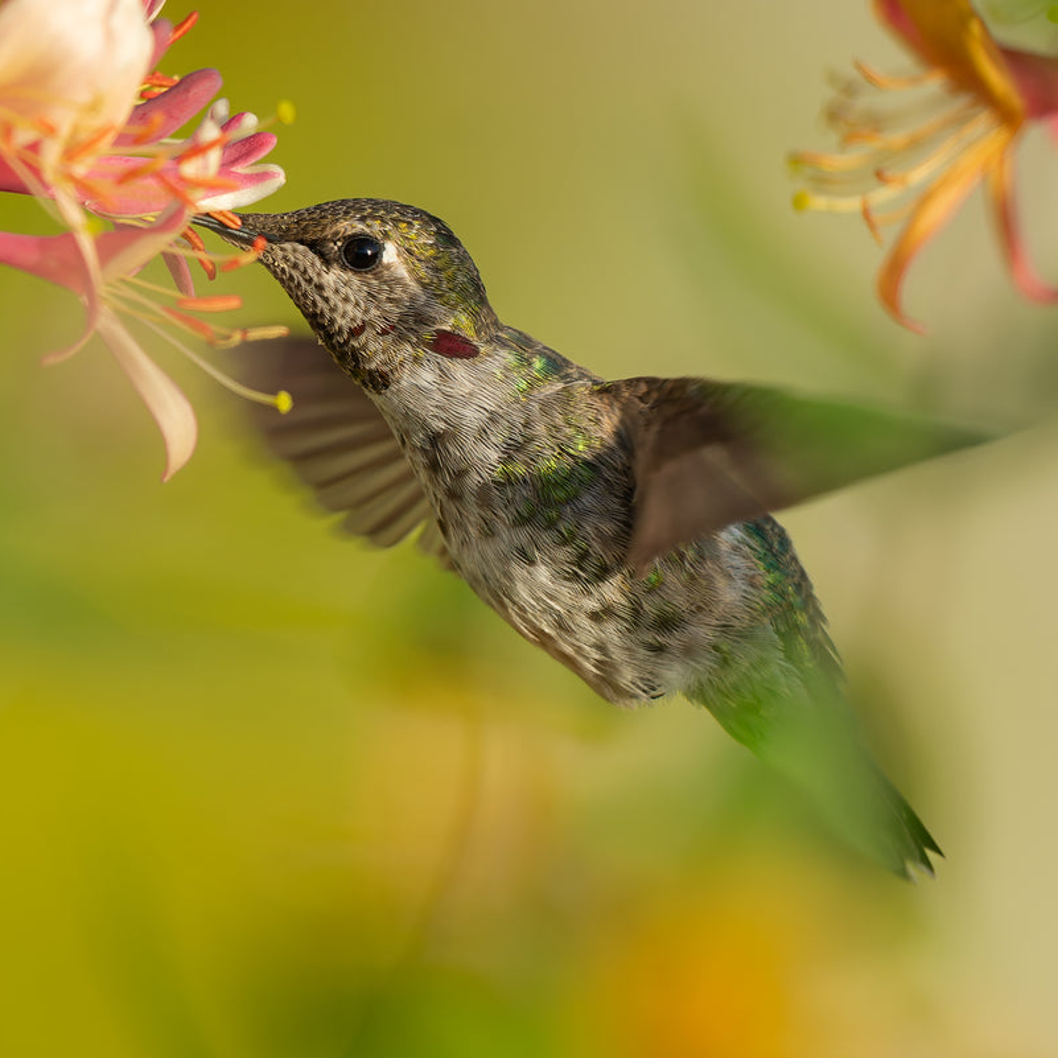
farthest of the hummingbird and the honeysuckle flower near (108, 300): The hummingbird
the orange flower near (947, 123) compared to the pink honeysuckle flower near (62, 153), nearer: The pink honeysuckle flower
